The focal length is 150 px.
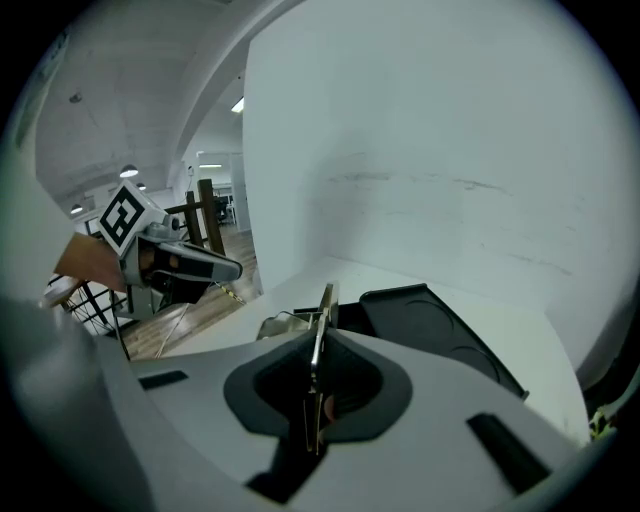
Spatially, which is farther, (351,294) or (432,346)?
(351,294)

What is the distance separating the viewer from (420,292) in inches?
9.88

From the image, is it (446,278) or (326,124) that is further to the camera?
(326,124)

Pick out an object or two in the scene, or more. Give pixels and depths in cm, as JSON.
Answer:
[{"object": "container", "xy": [433, 316], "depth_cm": 19.8}]

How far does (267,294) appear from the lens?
1.228 feet

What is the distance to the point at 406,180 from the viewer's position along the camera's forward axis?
13.95 inches

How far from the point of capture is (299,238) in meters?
0.661

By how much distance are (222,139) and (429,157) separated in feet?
15.934

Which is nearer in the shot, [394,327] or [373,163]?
[394,327]

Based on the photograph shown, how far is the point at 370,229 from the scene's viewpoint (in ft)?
1.520

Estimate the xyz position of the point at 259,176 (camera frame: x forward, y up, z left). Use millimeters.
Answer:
(688, 407, 328)

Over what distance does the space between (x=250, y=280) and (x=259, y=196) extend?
140.1 centimetres

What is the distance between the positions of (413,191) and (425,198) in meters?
0.037

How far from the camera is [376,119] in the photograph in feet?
1.087

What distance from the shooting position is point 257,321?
290mm

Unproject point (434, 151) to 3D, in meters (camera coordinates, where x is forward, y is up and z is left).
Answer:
(0.286, 0.265, -0.281)

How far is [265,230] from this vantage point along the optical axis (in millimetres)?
799

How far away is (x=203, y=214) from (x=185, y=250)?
1977 millimetres
